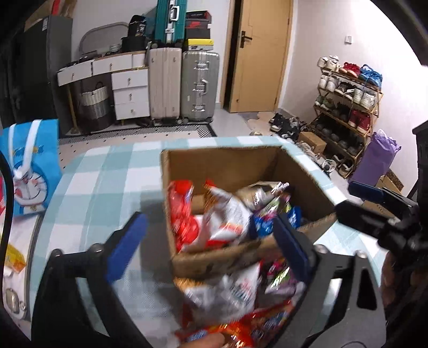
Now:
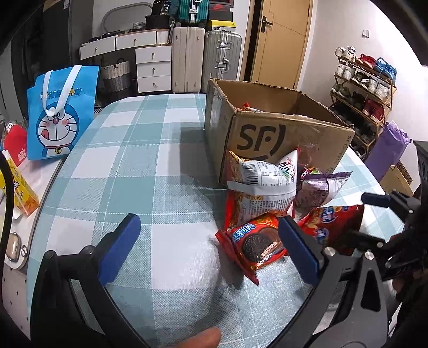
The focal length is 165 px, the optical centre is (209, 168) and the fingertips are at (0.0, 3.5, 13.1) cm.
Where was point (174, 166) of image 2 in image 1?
[134, 258]
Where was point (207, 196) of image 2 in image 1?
[166, 294]
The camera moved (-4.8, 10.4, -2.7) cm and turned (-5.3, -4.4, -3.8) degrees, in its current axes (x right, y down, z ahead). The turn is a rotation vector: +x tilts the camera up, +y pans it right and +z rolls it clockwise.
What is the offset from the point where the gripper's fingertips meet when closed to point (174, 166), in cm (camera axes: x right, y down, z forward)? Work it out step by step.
Match in image 1: (134, 258)
Lens distortion: too large to triangulate
Estimated depth ≈ 23.2 cm
Right of the camera = (x - centre x) * depth / focal length = (174 - 209) * 23.2 / 165 = -4.9 cm
Down from the camera = (y - centre y) * depth / focal length = (166 - 168) * 23.2 / 165 = -0.3 cm
From the fingertips = (right, down, depth) - fingertips = (-4.9, -0.3, 23.2) - (0.0, 3.5, 13.1) = (-4.9, -3.8, 10.1) cm
Is that point where the fingertips would close? no
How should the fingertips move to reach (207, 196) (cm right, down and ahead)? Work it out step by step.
Match in image 1: (166, 294)
Lens distortion: too large to triangulate
Estimated depth ≈ 19.8 cm
Right of the camera = (x - centre x) * depth / focal length = (207 - 209) * 19.8 / 165 = -0.2 cm
Down from the camera = (y - centre y) * depth / focal length = (196 - 168) * 19.8 / 165 = 3.4 cm
From the fingertips = (right, down, depth) - fingertips = (-0.2, 3.4, 19.8) - (0.0, 3.5, 13.1) = (-0.2, -0.1, 6.7) cm
Is that point where the fingertips would close? no
